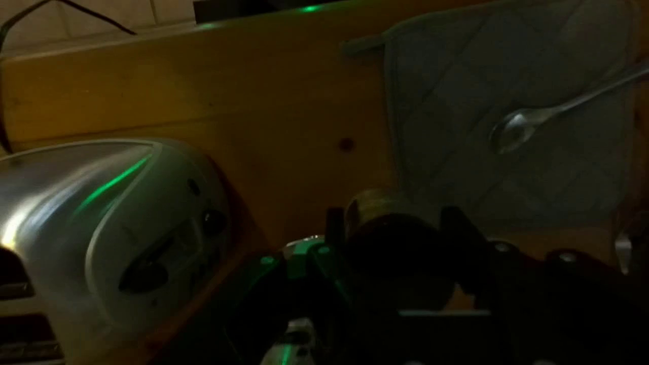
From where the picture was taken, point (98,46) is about 35.7 cm away.
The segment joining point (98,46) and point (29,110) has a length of 10.5 cm.
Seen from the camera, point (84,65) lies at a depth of 36.2 cm.
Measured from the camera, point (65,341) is 24.6 cm away.
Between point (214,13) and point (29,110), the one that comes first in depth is point (29,110).
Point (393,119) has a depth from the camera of 34.9 cm.
